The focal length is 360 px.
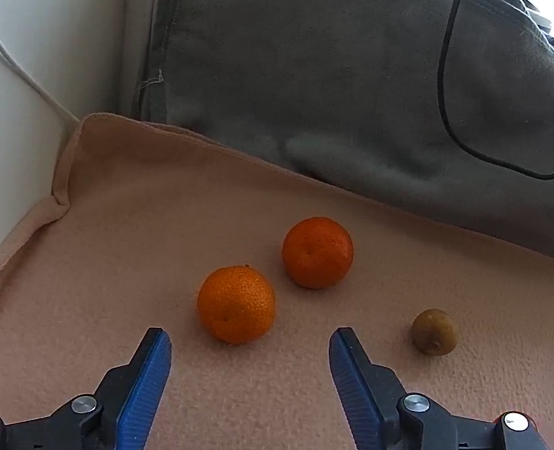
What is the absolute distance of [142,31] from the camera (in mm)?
213

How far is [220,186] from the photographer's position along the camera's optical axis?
242 mm

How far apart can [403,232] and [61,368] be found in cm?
24.9

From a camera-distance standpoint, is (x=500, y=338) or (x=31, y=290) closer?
(x=31, y=290)

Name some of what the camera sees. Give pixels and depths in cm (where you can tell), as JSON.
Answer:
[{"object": "black cable", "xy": [444, 114]}, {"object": "grey cushion", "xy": [343, 63], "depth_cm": 22.2}, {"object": "small brown fruit", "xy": [432, 331], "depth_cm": 18.0}]

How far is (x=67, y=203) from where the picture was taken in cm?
19.4

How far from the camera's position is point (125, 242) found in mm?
191

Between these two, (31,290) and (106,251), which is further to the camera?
(106,251)

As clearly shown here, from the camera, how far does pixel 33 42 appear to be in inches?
4.98

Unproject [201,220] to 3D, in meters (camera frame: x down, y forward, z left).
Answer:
(-0.003, 0.220, 0.048)

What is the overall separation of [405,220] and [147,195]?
0.197 meters

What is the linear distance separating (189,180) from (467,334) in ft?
0.720

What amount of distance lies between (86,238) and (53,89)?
3.54 inches

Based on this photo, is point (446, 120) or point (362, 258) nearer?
point (446, 120)

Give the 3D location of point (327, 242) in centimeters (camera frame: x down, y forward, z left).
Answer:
(1.0, 19.4, -2.8)

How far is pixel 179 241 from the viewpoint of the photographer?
0.203 metres

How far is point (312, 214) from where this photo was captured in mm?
254

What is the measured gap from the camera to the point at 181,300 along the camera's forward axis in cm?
17.4
